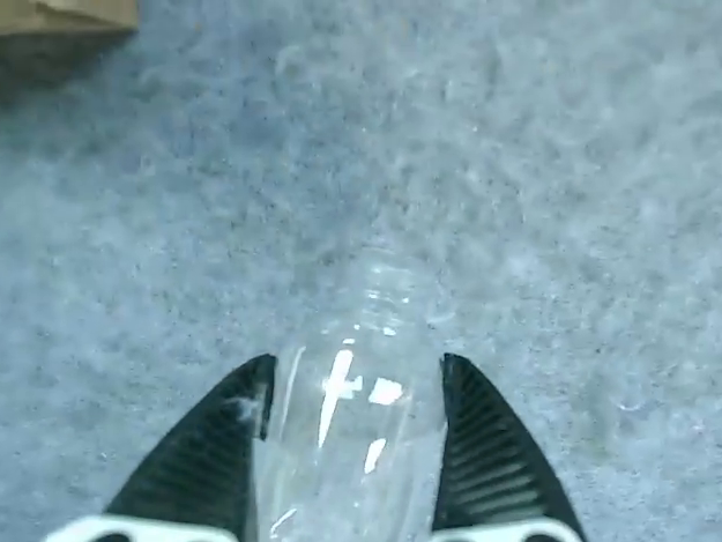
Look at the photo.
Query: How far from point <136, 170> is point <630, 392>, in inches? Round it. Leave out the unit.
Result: 7
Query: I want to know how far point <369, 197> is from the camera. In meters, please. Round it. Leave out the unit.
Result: 0.15
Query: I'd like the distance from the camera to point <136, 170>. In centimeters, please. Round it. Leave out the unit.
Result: 15
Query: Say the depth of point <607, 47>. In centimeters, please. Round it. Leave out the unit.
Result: 14
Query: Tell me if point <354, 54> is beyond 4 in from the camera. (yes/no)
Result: Yes.
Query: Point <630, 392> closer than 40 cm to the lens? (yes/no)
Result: Yes.
